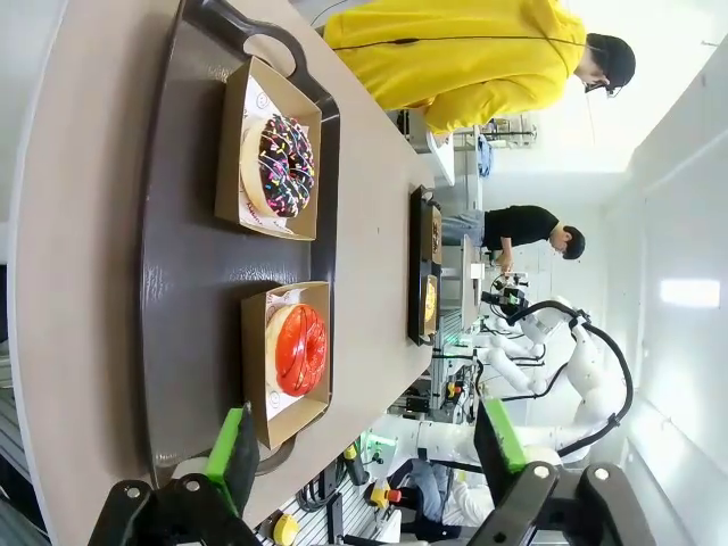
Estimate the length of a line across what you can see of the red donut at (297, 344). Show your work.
Physical size ≈ 8.8 cm
Edge pixels: (296, 305), (296, 395)
Apparent size = 395 − 305 = 90 px
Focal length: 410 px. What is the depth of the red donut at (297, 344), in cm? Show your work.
Depth = focal length × physical size / apparent size = 410 × 8.8 / 90 = 40.1 cm
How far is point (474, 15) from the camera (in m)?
0.748
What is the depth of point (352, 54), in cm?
84.3
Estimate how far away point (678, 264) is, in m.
2.780
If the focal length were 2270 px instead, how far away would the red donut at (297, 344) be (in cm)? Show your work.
Depth = focal length × physical size / apparent size = 2270 × 8.8 / 90 = 222.0 cm
